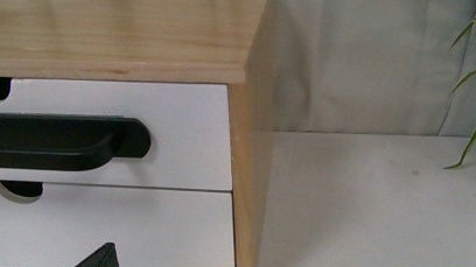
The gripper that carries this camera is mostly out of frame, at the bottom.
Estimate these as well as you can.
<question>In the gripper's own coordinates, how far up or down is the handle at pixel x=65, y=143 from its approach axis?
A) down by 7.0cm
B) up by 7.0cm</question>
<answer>A)</answer>
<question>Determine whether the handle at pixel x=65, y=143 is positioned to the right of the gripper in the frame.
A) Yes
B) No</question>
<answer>B)</answer>
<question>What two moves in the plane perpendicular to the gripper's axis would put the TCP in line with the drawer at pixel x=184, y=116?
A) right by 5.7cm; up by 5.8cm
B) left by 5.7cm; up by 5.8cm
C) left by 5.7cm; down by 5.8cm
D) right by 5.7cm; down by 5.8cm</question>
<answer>C)</answer>
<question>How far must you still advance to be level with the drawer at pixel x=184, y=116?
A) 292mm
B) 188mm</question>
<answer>B)</answer>
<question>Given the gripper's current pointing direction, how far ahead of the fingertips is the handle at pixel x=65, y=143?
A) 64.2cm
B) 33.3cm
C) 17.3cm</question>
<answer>C)</answer>
